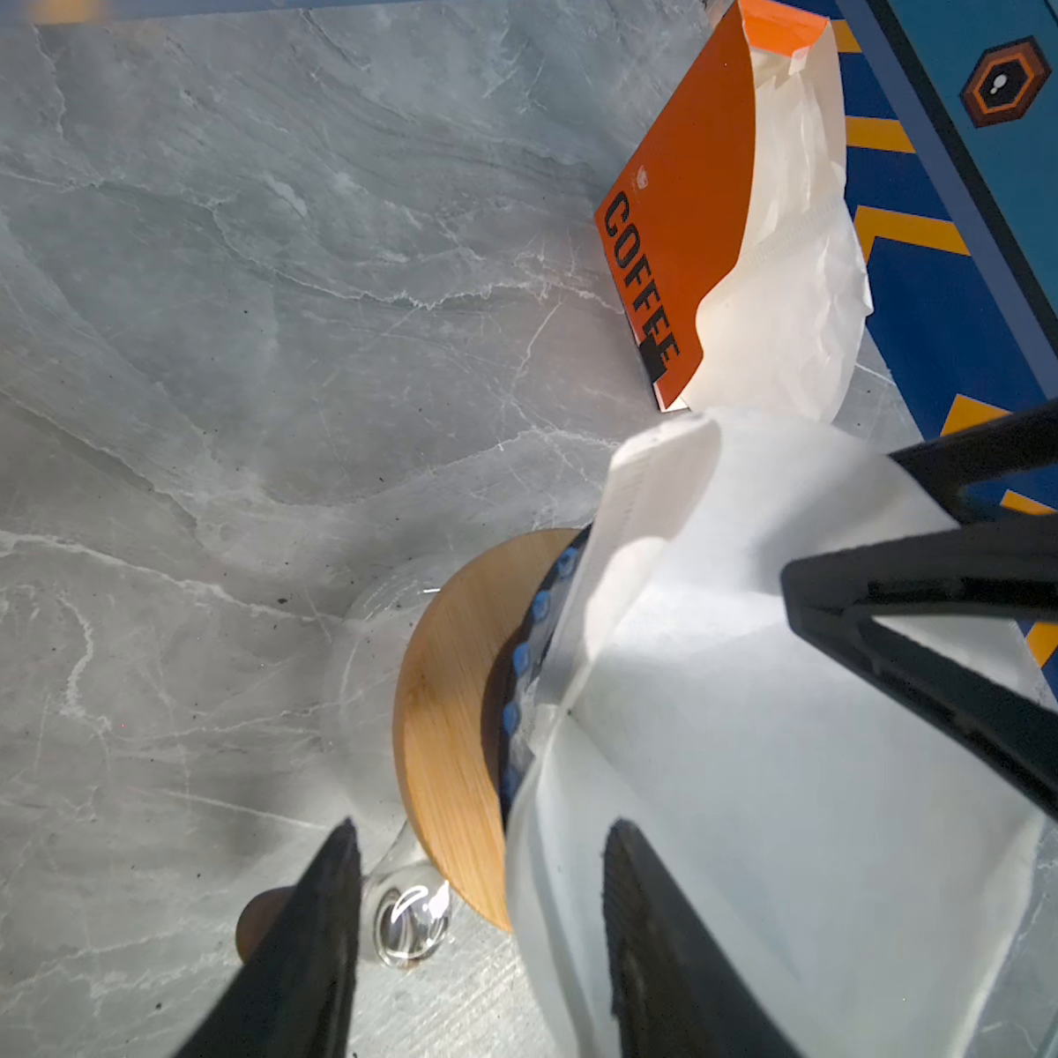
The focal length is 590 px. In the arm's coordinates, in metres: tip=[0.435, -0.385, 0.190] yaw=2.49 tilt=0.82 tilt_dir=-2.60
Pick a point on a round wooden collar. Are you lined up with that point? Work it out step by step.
Round wooden collar: at (448, 714)
Spot straight below the gripper: (399, 808)
Gap right in the picture: about 0.012 m
Gap up in the picture: about 0.019 m
Picture right, in the arm's axes = (cos(yaw), sin(yaw)) = (cos(2.49), sin(2.49)) = (-0.795, 0.606)
Picture up, in the arm's axes = (-sin(yaw), cos(yaw)) = (-0.606, -0.795)
Move = gap right * picture right + gap up * picture up = 0.012 * (-0.795, 0.606) + 0.019 * (-0.606, -0.795) = (-0.021, -0.008) m
New position = tip + move = (0.435, -0.385) + (-0.021, -0.008) = (0.414, -0.393) m
Length of the move = sqrt((-0.021)^2 + (-0.008)^2) = 0.022 m
Lined up (within 0.02 m)? 0.022 >= 0.02, so no
